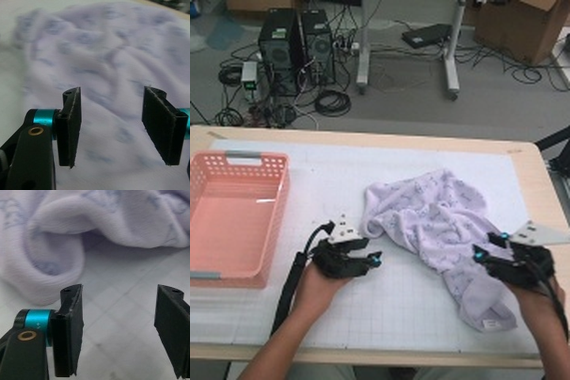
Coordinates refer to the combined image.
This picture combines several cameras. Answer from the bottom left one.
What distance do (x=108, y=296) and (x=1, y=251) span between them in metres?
0.086

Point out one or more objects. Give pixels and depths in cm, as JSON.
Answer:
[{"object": "cloth", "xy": [88, 216], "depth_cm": 13.0}]

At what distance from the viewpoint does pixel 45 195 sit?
14.3cm

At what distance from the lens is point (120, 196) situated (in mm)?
133

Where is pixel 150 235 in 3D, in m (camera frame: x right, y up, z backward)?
(0.039, 0.035, -0.143)

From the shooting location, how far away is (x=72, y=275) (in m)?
0.137

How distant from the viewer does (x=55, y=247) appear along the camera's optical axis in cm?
13.8

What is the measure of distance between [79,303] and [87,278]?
0.208 ft

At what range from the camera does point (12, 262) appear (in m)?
0.126

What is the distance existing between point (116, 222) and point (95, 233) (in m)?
0.046

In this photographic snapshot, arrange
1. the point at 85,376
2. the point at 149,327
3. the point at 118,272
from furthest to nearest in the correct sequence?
the point at 118,272 > the point at 149,327 > the point at 85,376

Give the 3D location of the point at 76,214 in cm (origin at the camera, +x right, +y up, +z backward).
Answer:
(-1.1, 4.3, -12.7)

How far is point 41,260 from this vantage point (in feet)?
0.441

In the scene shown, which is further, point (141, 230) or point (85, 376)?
point (141, 230)

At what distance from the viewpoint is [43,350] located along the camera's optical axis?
2.40 inches

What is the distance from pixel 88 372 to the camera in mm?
107

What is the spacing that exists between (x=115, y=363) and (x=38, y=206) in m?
0.115

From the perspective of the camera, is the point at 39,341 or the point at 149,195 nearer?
the point at 39,341
